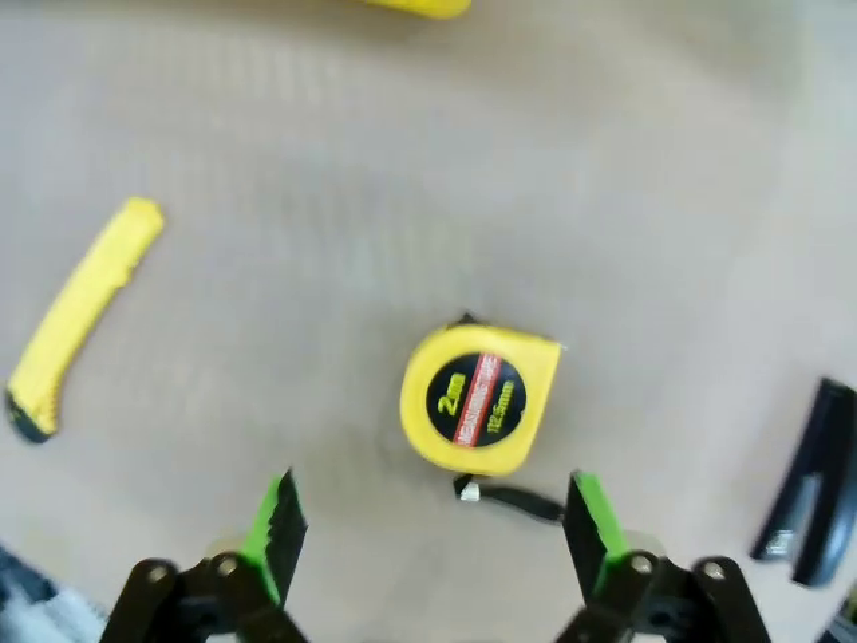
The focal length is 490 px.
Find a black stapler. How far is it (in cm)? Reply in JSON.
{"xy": [810, 486], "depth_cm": 21.0}
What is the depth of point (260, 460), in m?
0.209
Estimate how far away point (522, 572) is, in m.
0.225
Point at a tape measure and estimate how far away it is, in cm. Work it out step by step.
Pixel: (478, 399)
Endpoints: (452, 469), (493, 327)
Size in pixels = sqrt((493 - 452)**2 + (469 - 327)**2) = 148 px
True size ~ 5.9 cm
Depth = focal length * true size / size in pixels = 490 * 5.9 / 148 = 19.5 cm
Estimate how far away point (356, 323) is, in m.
0.201
